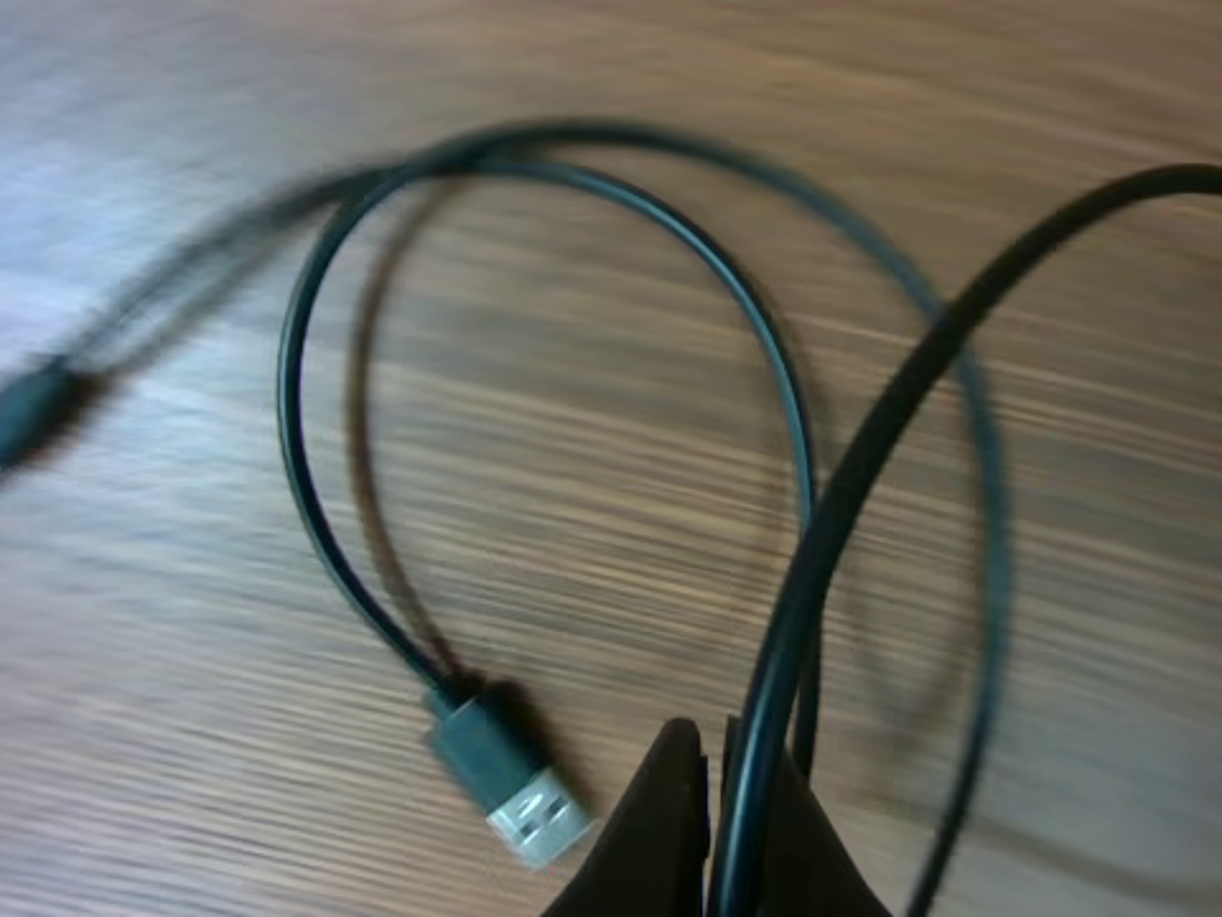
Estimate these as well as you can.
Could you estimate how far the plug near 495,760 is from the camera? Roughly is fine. 0.14 m
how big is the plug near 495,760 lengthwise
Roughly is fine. 0.03 m
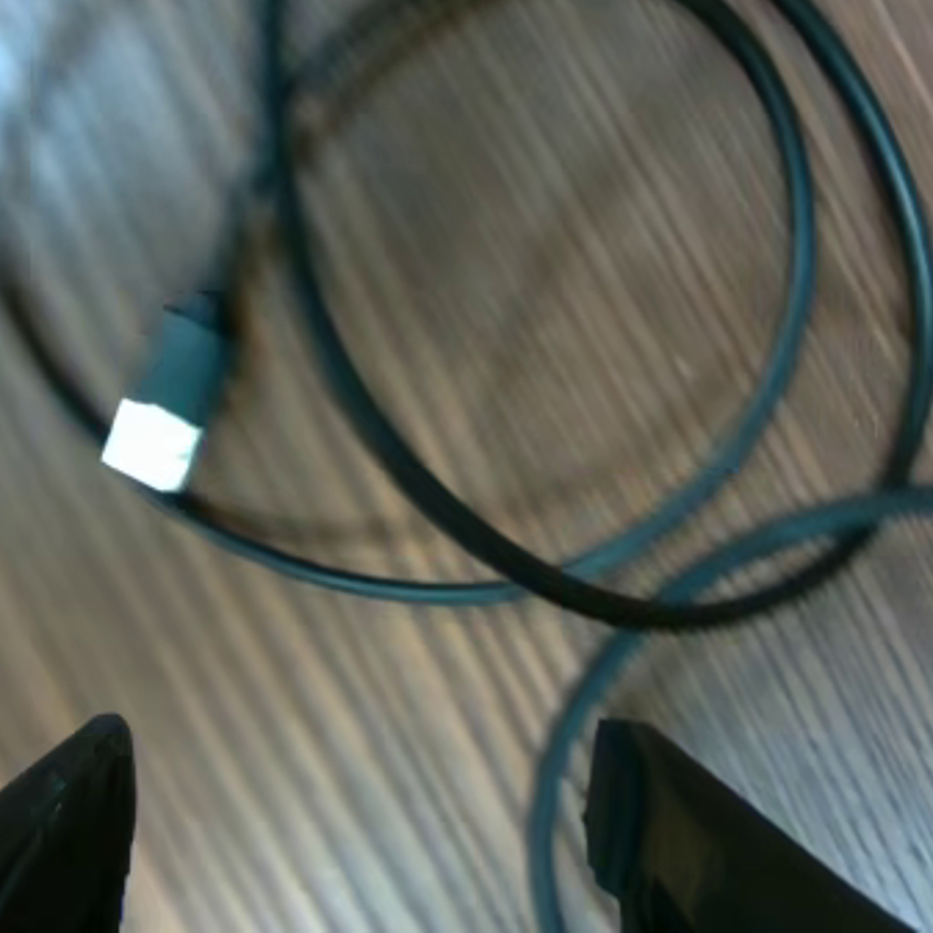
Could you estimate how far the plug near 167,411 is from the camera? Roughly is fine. 0.16 m
